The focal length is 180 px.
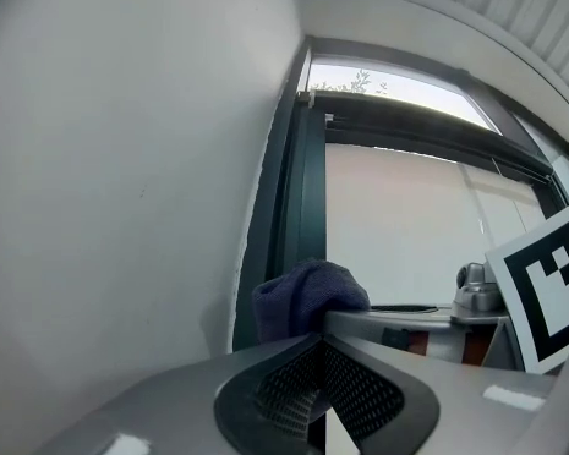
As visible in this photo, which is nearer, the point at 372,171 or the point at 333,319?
the point at 333,319

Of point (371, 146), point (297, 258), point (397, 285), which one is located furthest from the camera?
point (371, 146)

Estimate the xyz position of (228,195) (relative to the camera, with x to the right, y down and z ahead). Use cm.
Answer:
(-5.6, -3.3, 18.6)

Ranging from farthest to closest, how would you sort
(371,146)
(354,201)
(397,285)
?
(371,146) > (354,201) > (397,285)

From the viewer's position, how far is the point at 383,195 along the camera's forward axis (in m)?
0.337

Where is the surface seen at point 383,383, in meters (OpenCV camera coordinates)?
(0.036, 0.060, 0.049)

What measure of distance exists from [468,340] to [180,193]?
7.45 inches

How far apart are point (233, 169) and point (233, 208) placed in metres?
0.041

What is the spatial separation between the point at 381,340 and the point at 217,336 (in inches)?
5.36

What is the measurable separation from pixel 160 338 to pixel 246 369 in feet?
0.207

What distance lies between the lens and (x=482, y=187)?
0.323 metres

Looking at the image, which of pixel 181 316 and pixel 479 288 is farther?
pixel 181 316

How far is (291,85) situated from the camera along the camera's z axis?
0.408m

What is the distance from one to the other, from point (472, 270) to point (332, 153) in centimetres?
37.9

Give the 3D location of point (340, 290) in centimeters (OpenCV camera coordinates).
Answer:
(4.0, 4.6, 12.5)

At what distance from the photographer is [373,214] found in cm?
31.9

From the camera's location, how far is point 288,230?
0.229 metres

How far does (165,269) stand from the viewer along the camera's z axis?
10.4 cm

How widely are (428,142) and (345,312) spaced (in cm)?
47.9

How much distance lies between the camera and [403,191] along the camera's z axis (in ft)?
1.106

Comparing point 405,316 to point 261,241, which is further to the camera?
point 261,241

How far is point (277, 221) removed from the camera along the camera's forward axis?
0.232 metres

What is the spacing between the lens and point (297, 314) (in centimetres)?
12.2
